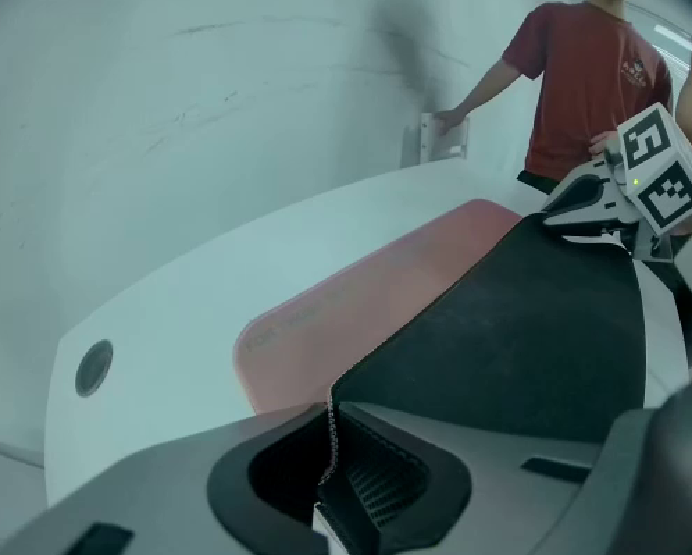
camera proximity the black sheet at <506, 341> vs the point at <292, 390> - the point at <292, 390>
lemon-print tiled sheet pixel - not found
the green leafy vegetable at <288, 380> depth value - not in view
